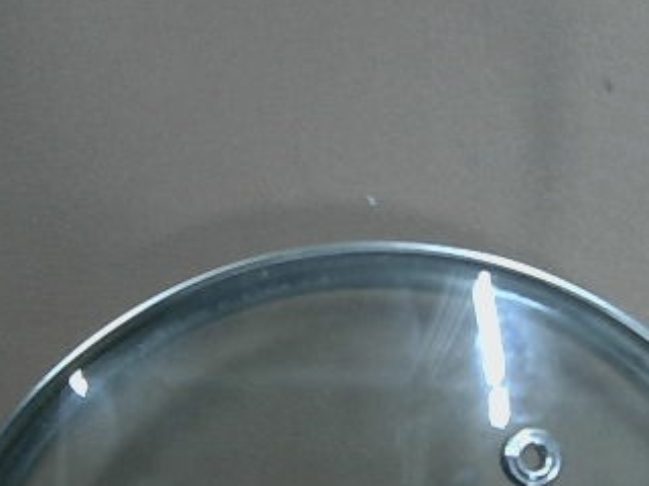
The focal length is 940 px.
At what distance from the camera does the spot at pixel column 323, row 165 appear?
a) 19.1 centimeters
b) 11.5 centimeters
a
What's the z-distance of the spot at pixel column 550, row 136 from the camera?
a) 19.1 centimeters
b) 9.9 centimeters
a
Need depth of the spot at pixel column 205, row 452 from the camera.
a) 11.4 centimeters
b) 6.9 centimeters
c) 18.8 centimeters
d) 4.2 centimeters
c
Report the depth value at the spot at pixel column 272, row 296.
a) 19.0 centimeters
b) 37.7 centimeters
a
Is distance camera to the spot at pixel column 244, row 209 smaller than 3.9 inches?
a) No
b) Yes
a
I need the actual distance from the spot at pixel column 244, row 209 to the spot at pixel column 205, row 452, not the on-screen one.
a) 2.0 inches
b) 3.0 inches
a
